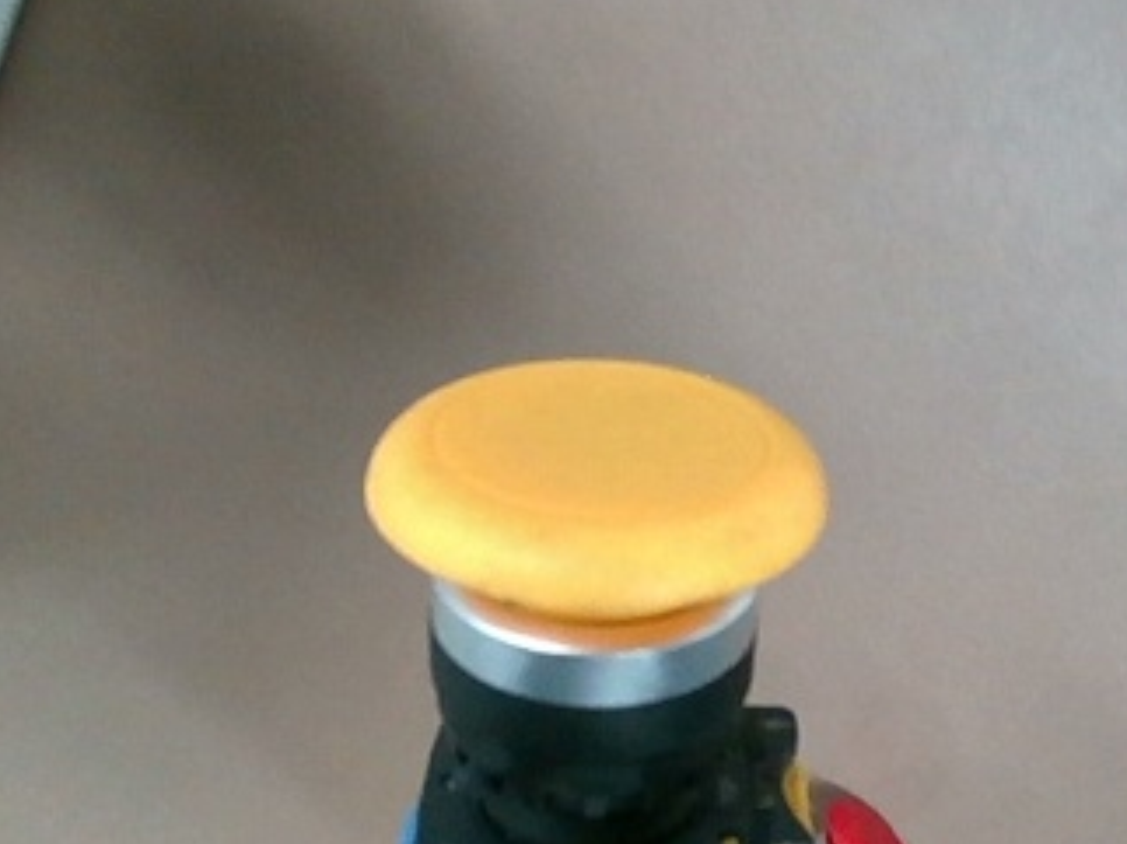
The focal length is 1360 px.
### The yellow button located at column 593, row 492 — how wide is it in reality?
39 mm

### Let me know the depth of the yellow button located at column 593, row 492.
111 mm

